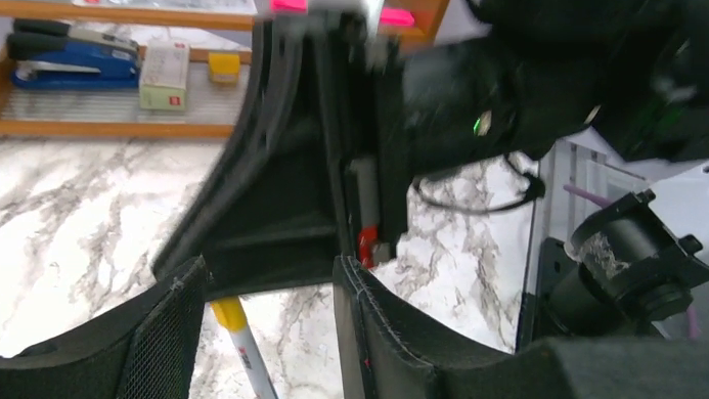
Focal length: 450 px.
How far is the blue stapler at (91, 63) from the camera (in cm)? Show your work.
True size ≈ 14.5 cm
Edges: (13, 59), (139, 66)
Apparent size = √((139 − 13)² + (66 − 59)²) = 126 px
Distance from the camera = focal length × true size / apparent size = 450 × 14.5 / 126 = 51.8 cm
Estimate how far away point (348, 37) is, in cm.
14.2
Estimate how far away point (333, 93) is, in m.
0.146
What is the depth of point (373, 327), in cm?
8.6
